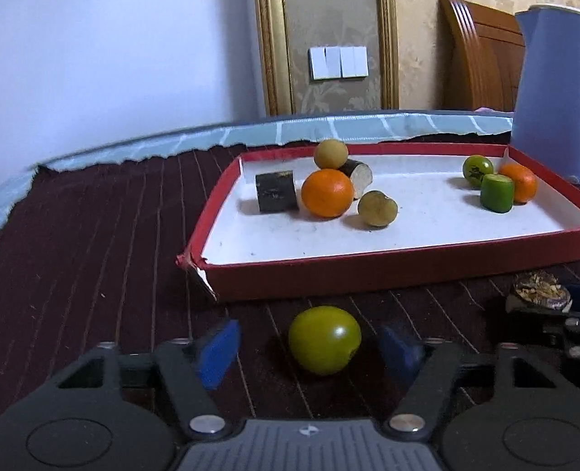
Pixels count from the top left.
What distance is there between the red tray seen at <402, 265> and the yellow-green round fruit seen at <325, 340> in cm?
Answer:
7.0
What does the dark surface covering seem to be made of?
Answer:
Woven fabric
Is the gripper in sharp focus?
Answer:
No, it's blurry
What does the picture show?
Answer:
A yellow-green round object sits on a dark cloth between blurry gripper fingers, in front of a red and white tray holding several colourful round and cylindrical items.
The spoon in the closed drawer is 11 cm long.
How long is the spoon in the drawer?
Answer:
11 cm
